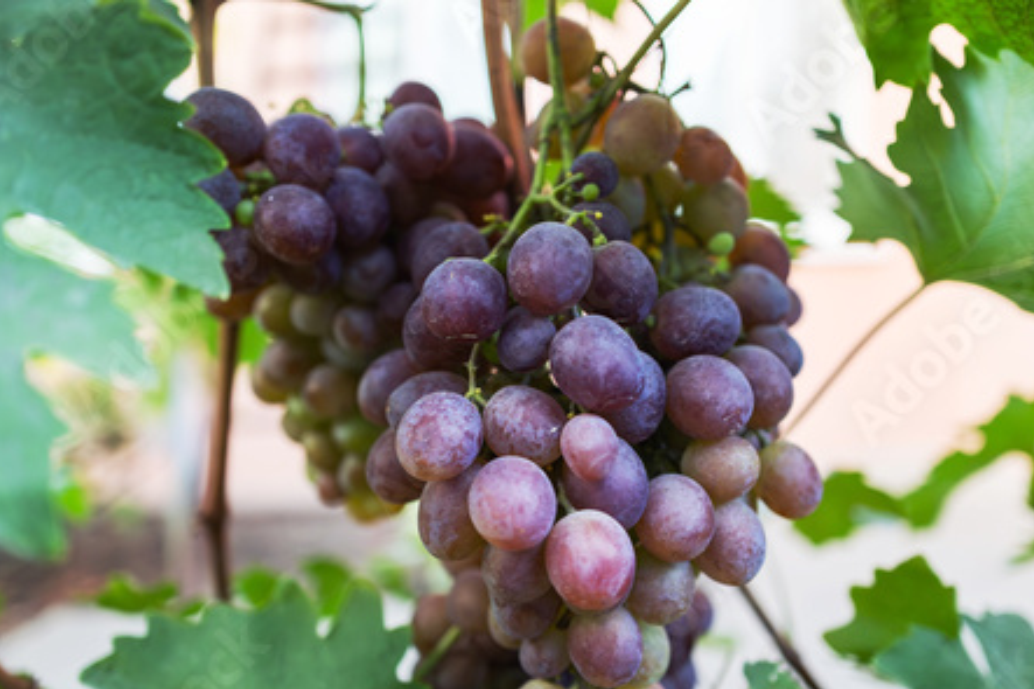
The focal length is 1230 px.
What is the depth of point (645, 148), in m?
0.290
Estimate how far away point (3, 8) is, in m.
0.238
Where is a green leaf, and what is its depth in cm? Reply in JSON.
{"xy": [897, 610], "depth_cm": 37.2}
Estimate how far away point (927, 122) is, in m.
0.318
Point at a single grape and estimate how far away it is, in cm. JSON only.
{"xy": [591, 561], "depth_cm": 24.6}
